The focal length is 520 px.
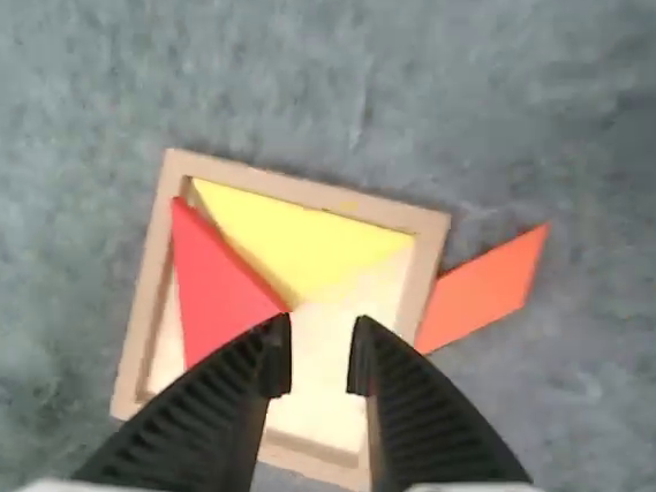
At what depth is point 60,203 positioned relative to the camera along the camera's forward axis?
0.783 ft

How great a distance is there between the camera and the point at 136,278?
0.781 ft

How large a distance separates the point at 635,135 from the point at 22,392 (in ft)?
0.980

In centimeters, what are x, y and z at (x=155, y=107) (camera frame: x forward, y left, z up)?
(22.8, 7.5, 6.0)

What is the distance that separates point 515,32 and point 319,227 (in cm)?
10.9

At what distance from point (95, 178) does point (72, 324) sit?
0.071 meters

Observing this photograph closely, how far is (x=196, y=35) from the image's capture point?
0.222 meters

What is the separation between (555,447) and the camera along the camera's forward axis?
21.6 centimetres

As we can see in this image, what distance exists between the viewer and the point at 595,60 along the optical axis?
0.202 metres

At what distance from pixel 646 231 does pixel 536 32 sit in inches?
3.51

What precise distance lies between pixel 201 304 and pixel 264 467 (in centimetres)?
7.9

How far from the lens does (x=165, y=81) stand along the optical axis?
8.90 inches

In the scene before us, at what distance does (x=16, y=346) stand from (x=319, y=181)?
0.170 meters

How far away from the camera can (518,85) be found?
206 millimetres

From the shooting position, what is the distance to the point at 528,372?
0.708 ft

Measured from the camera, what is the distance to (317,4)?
215 mm

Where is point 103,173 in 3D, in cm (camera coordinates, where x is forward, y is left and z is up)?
(23.5, 10.1, 3.3)

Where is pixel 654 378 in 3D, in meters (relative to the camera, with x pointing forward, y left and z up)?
(0.209, -0.132, -0.054)
